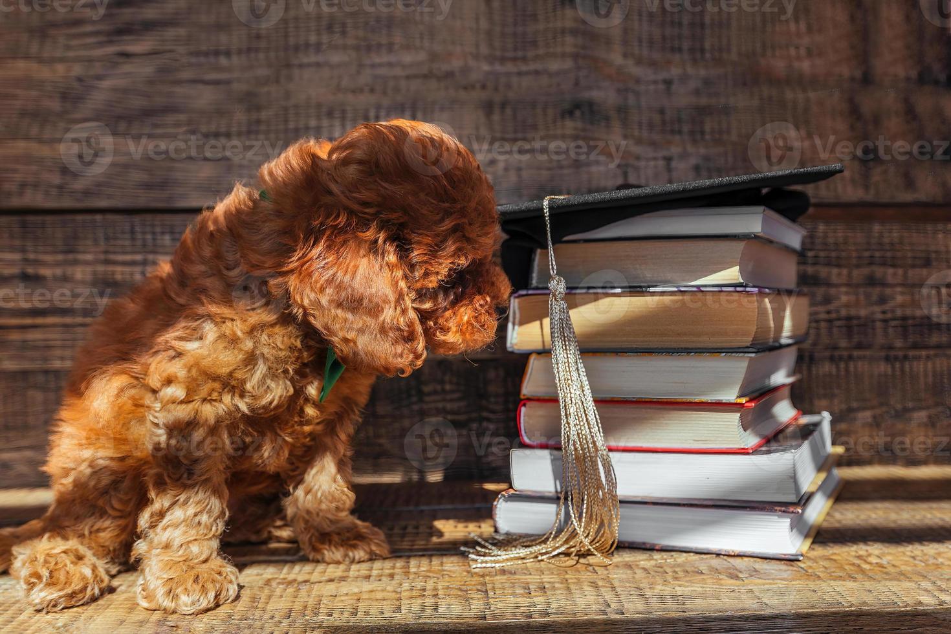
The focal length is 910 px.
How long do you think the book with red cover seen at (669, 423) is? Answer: In the real world, the longest dimension of the book with red cover seen at (669, 423) is about 18.7 centimeters.
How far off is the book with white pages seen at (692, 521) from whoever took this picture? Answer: Along the camera's viewing axis, the book with white pages seen at (692, 521) is 59.2 centimeters out.
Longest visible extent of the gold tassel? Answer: The estimate for the length of the gold tassel is 23.7 centimeters.
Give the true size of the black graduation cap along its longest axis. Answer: The length of the black graduation cap is about 22.7 centimeters.
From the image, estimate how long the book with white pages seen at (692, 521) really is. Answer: The physical length of the book with white pages seen at (692, 521) comes to roughly 21.3 centimeters.
